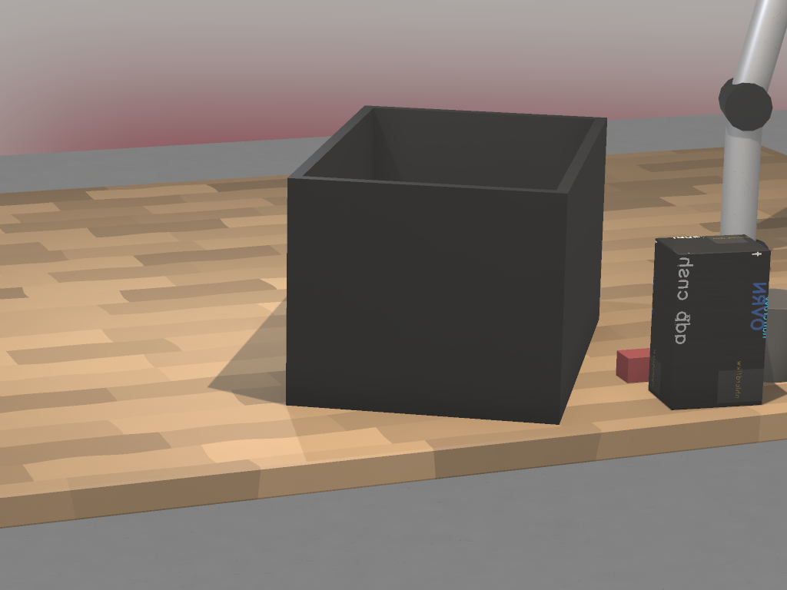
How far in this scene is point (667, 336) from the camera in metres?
2.348

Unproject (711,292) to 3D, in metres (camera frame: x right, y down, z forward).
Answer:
(0.299, -0.003, 2.326)

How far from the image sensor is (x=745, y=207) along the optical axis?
282.9 centimetres

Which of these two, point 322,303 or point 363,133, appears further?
point 363,133

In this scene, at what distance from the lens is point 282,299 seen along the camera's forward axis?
2.716m

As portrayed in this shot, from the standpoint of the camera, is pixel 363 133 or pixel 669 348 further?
pixel 363 133

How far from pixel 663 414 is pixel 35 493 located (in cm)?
61.0

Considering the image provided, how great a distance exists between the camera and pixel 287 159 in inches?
269.64

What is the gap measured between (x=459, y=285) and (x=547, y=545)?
1.739 m

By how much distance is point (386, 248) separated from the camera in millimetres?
2284

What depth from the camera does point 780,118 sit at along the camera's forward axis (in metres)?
7.571

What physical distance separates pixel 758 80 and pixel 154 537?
1.550 metres

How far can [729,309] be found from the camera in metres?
2.335

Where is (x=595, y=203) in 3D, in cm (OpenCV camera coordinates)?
(20.6, -9.3, 252.5)

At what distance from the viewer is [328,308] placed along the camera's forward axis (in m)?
2.309

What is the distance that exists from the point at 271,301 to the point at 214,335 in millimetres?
149

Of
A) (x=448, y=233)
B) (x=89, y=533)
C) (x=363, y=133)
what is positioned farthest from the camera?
(x=89, y=533)

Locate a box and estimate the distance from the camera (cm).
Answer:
(708, 321), 233.3 cm
